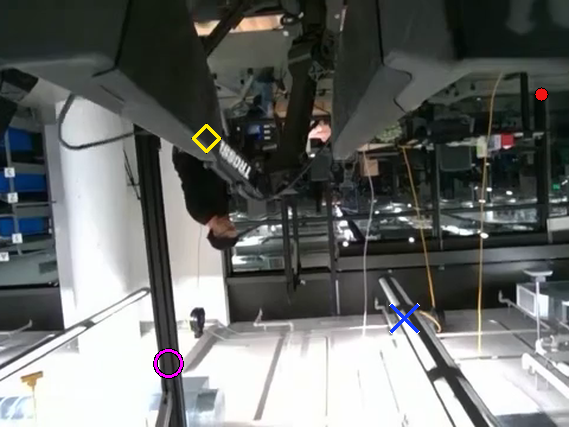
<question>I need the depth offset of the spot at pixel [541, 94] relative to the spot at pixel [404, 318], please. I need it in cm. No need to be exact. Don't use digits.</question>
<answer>one hundred twenty centimetres</answer>
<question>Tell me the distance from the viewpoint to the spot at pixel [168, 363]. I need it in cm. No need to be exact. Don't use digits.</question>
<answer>eighty-five centimetres</answer>
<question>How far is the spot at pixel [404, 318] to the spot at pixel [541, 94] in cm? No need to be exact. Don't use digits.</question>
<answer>three hundred thirty-four centimetres</answer>
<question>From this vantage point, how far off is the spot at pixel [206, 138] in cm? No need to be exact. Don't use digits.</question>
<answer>nine centimetres</answer>
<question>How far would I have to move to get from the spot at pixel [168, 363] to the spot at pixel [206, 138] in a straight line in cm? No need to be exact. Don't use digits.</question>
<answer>eighty-seven centimetres</answer>
